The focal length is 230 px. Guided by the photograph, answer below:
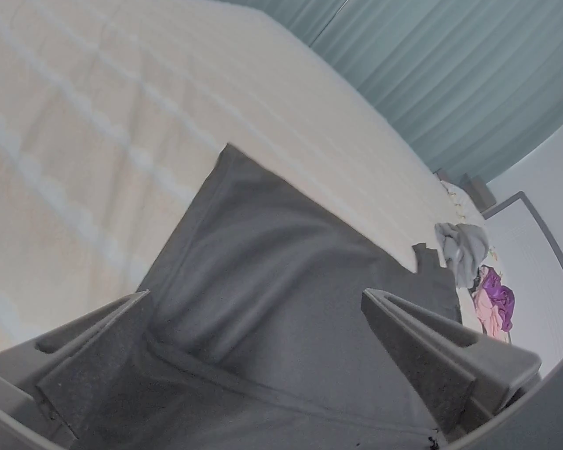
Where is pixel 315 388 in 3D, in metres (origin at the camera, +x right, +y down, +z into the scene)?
(0.031, 0.140, 0.176)

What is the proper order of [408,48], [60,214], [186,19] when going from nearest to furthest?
[60,214] → [186,19] → [408,48]

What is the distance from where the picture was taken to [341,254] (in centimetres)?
27.0

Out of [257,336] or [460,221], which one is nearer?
[257,336]

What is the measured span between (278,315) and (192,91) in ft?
0.89

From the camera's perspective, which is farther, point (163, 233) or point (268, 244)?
point (268, 244)

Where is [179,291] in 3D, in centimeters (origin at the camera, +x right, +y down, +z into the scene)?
(-6.7, 4.6, 14.3)

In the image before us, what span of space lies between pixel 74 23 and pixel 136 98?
185 millimetres

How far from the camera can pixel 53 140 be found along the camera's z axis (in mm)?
116

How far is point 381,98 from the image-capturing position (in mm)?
1303

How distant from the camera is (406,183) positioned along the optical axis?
663mm

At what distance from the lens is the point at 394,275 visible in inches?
13.09

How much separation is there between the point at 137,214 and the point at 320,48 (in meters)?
1.55

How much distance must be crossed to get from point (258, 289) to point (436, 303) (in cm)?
40.3

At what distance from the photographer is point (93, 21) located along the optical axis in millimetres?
173

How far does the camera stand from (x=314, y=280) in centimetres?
22.7

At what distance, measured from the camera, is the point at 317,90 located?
56.6 centimetres

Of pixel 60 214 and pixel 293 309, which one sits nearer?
pixel 60 214

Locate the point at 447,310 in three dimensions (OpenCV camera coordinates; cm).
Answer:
(35.3, 19.2, 42.5)

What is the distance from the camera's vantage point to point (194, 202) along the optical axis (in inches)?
7.09

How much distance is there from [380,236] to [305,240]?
0.619 feet

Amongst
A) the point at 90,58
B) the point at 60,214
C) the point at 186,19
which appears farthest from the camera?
the point at 186,19

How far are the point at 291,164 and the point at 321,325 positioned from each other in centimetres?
20.1
